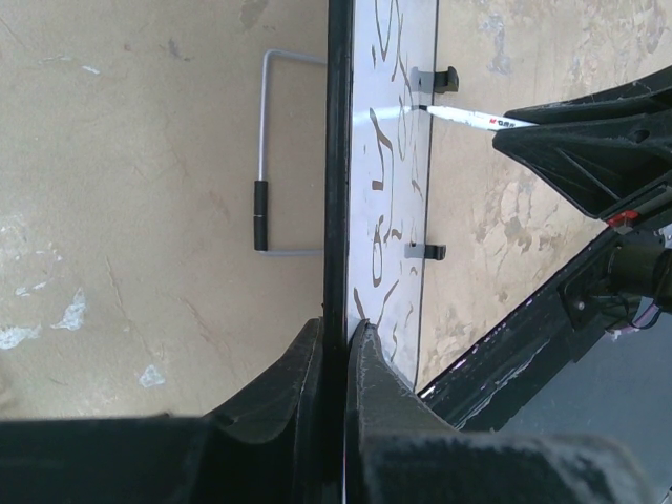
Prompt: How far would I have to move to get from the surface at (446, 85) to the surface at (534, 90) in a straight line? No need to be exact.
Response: 14 centimetres

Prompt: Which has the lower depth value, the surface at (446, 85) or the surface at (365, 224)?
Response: The surface at (365, 224)

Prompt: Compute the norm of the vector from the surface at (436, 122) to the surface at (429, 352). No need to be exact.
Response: 23 centimetres

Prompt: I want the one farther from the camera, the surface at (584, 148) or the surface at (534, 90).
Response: The surface at (534, 90)

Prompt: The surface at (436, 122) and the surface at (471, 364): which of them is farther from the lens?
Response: The surface at (471, 364)

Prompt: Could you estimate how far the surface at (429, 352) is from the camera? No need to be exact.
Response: 45 centimetres

